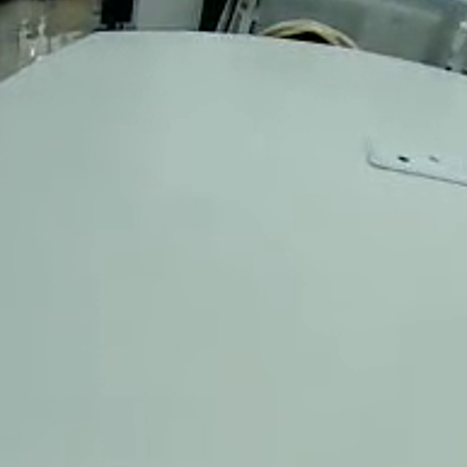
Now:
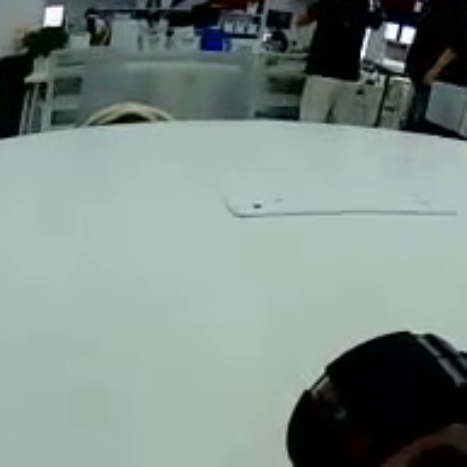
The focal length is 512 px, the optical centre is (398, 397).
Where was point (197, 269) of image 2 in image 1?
[281, 224]
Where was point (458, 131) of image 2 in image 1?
out of view
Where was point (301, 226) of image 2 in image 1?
[446, 200]
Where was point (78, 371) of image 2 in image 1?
[56, 332]
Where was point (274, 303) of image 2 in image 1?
[358, 299]
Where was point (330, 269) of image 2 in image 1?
[458, 269]
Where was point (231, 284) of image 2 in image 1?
[314, 255]
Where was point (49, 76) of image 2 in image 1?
out of view
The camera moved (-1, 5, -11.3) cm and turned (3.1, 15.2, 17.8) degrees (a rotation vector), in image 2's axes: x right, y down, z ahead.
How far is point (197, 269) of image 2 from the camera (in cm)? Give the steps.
In image 1: (281, 224)
Lens distortion: too large to triangulate
Depth by eye ≈ 37.6 cm
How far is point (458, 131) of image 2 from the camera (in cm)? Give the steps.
In image 1: out of view, so can't triangulate
Depth by eye ≈ 176.4 cm
